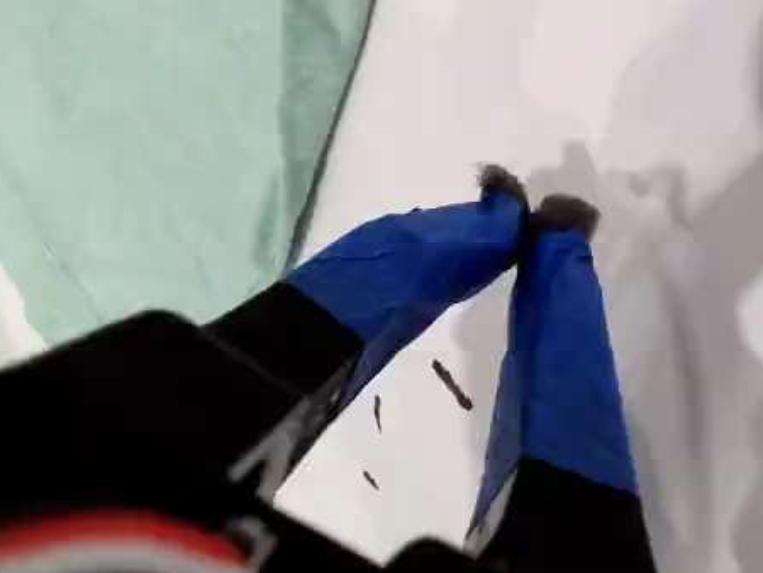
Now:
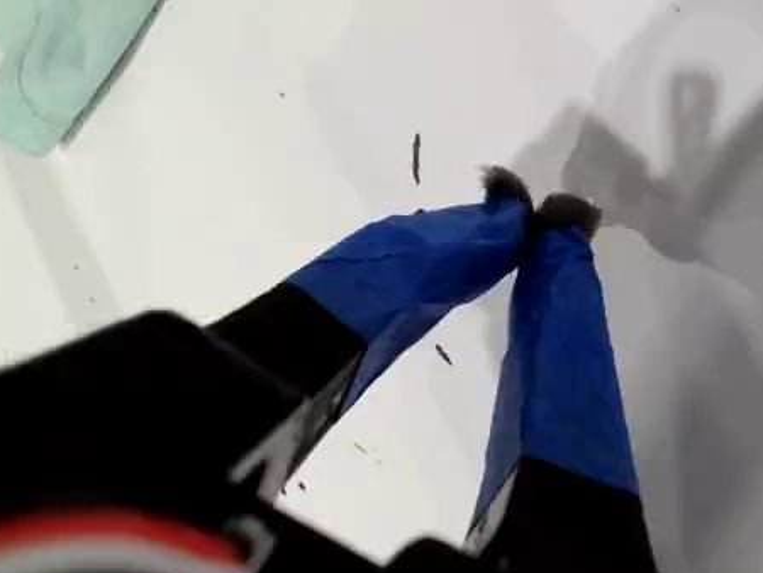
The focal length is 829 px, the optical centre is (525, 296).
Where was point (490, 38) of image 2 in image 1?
[420, 194]
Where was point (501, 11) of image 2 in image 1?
[428, 173]
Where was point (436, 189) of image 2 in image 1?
hidden
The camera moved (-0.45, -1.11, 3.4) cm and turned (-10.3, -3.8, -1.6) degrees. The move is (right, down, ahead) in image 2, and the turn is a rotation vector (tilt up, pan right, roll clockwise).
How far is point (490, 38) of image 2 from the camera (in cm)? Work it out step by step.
Same point in image 1: (420, 194)
Lens distortion: small
Corrected for the turn = (420, 194) rotated by (10.3, 3.8, 1.6) degrees = (478, 36)
Disparity in x = 478 - 490 = -12 px
Pixels from centre = 478 - 525 = -47 px
Depth = (focal length * move right - pixels from centre * move ahead) / disparity = (829 * (-0.45) - (-47) * 3.4) / (-12) = (-373.05 - (-159.8)) / (-12) = -213.25 / (-12) = 17.8 cm
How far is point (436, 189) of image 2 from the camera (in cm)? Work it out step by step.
Same point in image 1: hidden, so can't triangulate
Depth ~ 20.0 cm
